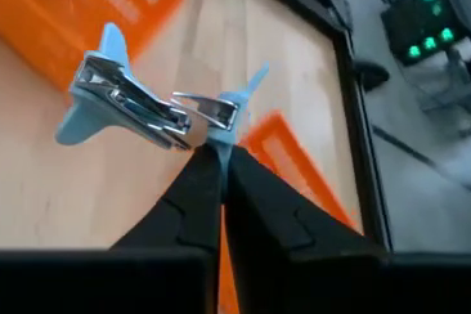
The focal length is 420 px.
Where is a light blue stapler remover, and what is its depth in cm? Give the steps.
Pixel: (113, 102)
Endpoints: (74, 80), (237, 124)
Size in pixels = √((237 - 74)² + (124 - 80)²) = 169 px
Real size ≈ 4.6 cm
Distance from the camera = focal length · real size / size in pixels = 420 · 4.6 / 169 = 11.4 cm
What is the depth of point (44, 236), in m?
0.234
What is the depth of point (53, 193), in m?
0.248
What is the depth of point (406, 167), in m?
2.371
